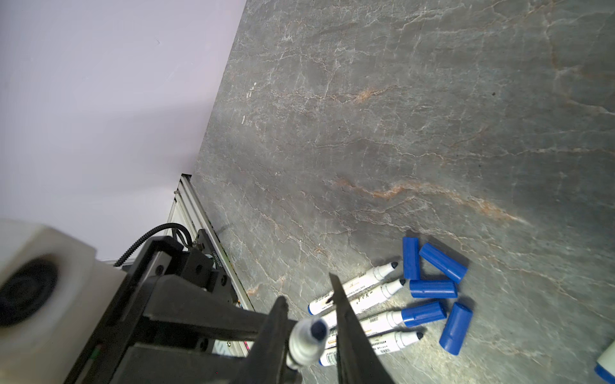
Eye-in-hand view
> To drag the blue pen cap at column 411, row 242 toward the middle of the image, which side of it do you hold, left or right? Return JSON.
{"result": "left"}
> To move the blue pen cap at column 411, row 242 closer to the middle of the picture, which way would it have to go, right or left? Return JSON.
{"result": "left"}
